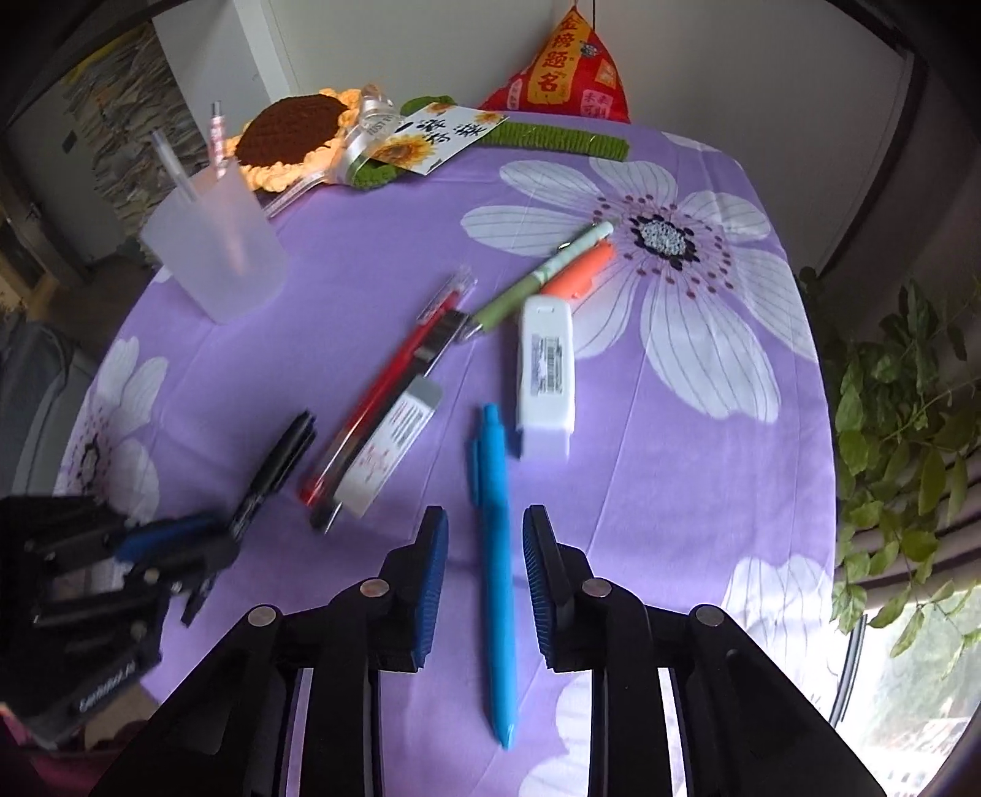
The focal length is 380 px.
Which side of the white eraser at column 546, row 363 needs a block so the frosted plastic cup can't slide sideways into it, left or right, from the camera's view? left
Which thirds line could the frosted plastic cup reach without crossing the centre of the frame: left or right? left
